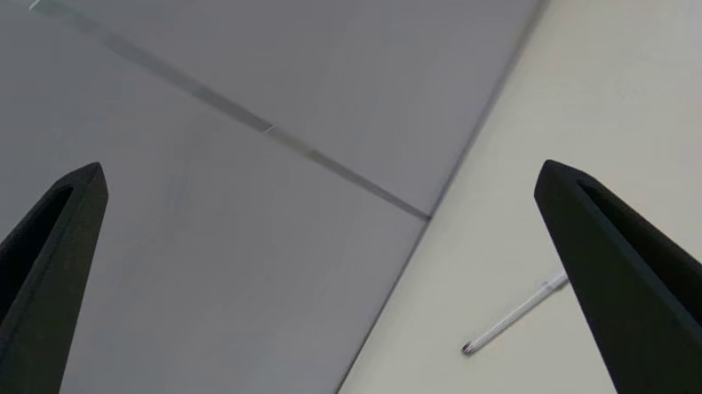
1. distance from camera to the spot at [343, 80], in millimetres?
Around 469 mm
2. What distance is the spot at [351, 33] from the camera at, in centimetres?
Around 45.8 cm
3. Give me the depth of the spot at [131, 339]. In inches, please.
Around 16.4 in
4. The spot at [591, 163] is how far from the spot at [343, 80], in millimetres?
Around 223 mm
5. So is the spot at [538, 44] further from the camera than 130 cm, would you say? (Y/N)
N
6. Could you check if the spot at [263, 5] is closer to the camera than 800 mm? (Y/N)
Y
